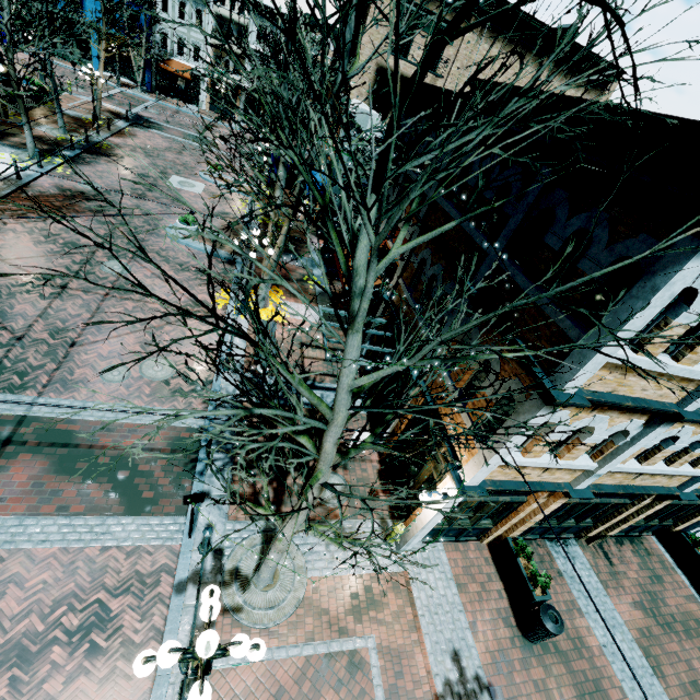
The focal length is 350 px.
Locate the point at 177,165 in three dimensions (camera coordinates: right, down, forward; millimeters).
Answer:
(-12305, -13164, 25000)

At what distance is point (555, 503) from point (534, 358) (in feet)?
15.5

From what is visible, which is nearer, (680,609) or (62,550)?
(62,550)

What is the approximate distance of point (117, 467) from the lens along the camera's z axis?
853 cm

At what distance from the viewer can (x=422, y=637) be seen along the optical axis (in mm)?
7844

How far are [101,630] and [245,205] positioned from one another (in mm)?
22916

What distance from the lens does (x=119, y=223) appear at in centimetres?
1680

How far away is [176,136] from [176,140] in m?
1.33

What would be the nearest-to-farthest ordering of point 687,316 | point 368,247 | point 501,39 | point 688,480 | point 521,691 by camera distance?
1. point 368,247
2. point 687,316
3. point 521,691
4. point 688,480
5. point 501,39

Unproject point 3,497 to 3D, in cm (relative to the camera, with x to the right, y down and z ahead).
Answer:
(-729, 310, 737)

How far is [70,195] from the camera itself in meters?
17.3

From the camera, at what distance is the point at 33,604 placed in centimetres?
632

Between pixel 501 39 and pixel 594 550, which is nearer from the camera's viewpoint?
pixel 594 550

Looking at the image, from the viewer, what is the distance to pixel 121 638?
637 cm

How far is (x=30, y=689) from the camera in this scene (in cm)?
561

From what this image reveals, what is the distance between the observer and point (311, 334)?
1495cm

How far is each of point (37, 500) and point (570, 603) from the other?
530 inches

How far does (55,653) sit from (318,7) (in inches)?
564

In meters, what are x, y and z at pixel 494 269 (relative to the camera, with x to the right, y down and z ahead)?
(3.05, -1.69, 7.36)

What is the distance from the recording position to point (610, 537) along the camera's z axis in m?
11.9

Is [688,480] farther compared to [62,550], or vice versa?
[688,480]

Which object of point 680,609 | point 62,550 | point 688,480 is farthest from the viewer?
point 680,609

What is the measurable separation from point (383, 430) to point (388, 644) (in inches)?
215
